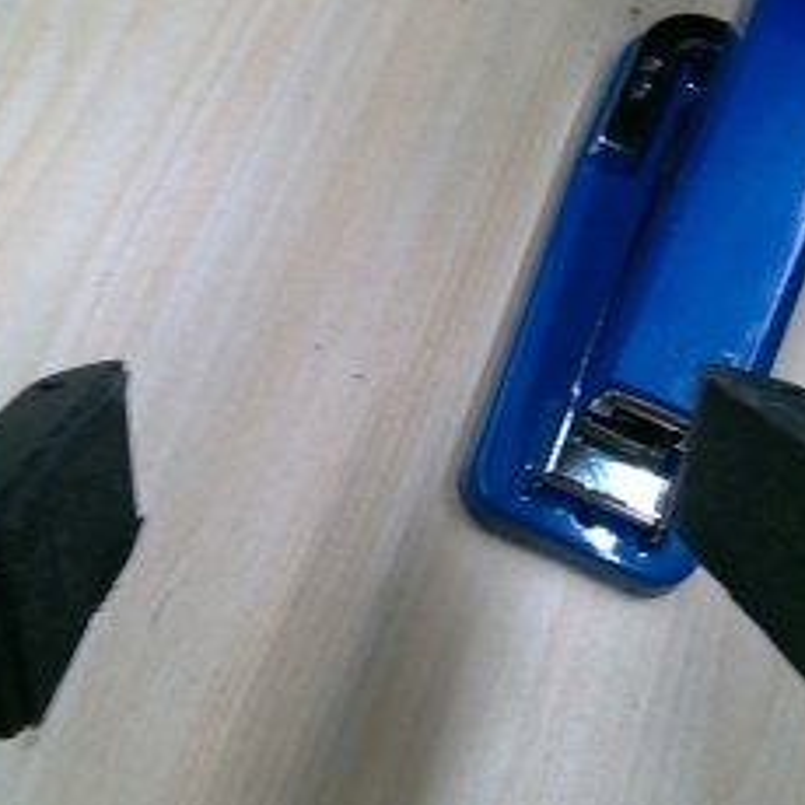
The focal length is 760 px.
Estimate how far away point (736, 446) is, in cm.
9.0
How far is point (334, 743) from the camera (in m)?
0.143
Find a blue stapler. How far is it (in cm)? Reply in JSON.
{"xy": [694, 208], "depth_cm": 13.7}
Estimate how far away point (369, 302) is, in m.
0.170
